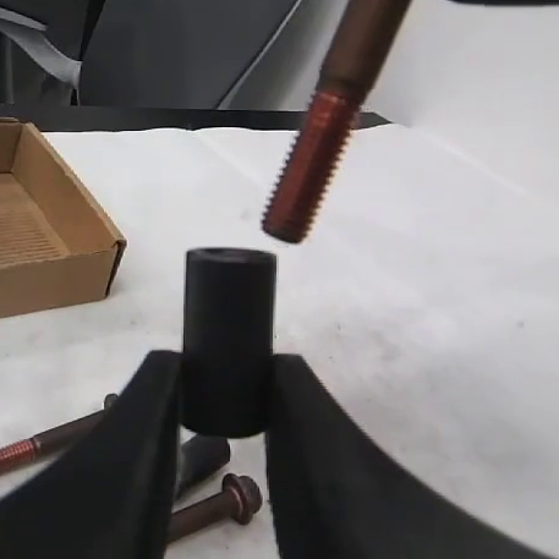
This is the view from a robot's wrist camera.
The distance from the copper bolt @ (x=323, y=132) to the black sleeve @ (x=231, y=327) is 4 cm.
From one end to the other, the black sleeve is roughly 4 cm.
For the cardboard box versus the black sleeve, closer to the camera is the black sleeve.
